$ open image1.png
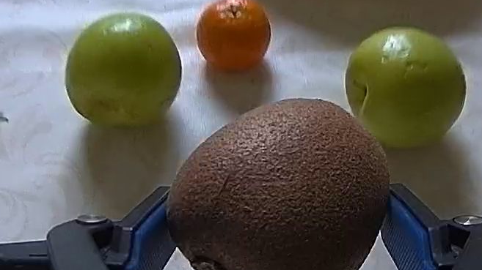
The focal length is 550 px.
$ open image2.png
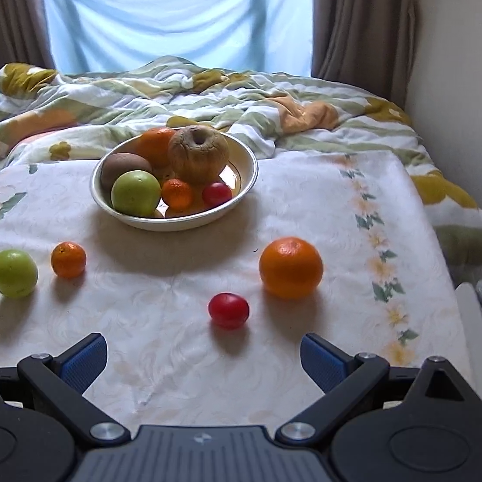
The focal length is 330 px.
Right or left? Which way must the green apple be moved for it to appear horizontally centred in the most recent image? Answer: Right
